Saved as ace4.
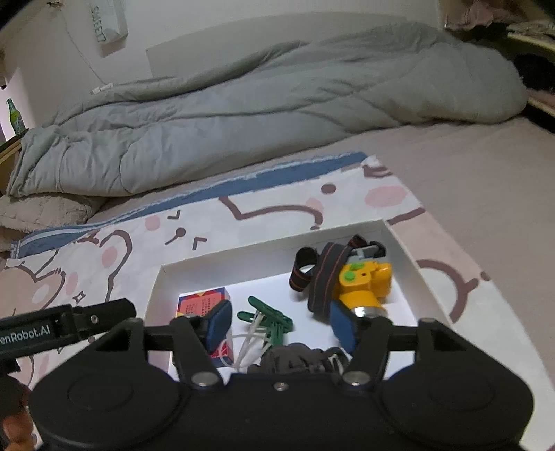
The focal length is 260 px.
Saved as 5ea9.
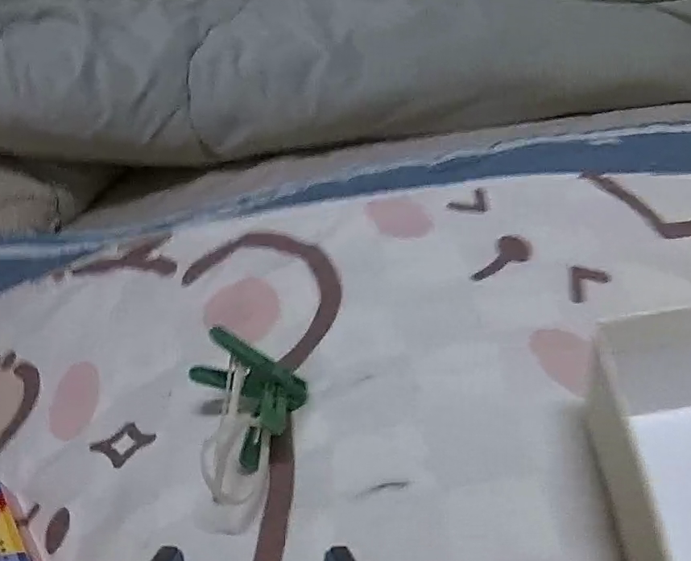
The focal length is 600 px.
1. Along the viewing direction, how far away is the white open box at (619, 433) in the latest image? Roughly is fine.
18 cm.
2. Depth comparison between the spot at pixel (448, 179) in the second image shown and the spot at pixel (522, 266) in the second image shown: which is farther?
The spot at pixel (448, 179) in the second image shown.
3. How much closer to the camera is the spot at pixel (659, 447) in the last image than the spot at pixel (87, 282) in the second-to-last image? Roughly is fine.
14 cm.
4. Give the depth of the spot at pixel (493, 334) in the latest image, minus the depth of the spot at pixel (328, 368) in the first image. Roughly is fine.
10 cm.
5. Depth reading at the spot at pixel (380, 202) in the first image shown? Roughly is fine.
35 cm.
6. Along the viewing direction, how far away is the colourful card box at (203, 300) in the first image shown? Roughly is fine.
27 cm.
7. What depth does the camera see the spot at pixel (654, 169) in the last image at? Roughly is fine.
37 cm.
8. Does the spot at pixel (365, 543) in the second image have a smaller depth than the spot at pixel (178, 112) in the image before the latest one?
Yes.
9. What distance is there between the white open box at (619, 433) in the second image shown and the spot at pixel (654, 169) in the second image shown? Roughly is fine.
26 cm.
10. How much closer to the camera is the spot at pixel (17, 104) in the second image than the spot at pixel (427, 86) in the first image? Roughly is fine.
9 cm.
